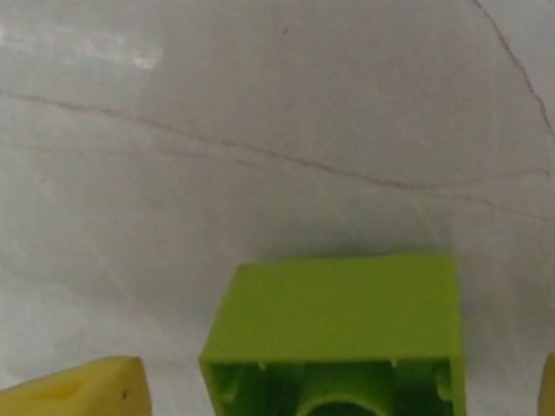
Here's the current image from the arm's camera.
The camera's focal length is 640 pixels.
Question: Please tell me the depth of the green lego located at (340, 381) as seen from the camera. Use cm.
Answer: approx. 8.3 centimeters

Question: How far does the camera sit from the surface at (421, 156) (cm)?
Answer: approx. 8.5 centimeters

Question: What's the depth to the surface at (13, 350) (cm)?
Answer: approx. 12.2 centimeters

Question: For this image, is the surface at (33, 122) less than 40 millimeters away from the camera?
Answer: no

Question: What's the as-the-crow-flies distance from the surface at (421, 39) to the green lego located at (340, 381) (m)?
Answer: approx. 0.044 meters

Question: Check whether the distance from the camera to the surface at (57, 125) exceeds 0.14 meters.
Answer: no

